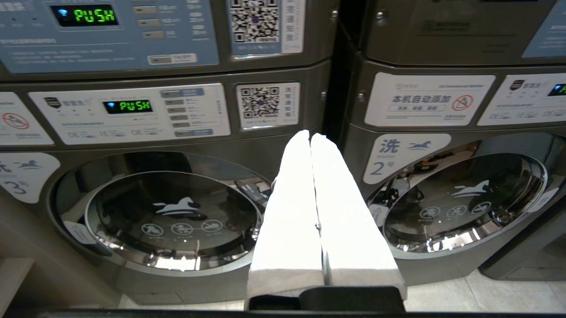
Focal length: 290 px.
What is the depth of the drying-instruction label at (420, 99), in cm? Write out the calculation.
Physical span ≈ 19.4 cm
Edge pixels: (369, 99), (481, 101)
Apparent span = √((481 - 369)² + (101 - 99)²) = 112 px
Distance from the camera = focal length · physical span / apparent span = 290 · 19.4 / 112 = 50.2 cm
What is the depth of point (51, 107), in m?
0.438
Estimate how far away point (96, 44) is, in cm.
37.1
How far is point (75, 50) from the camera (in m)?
0.374
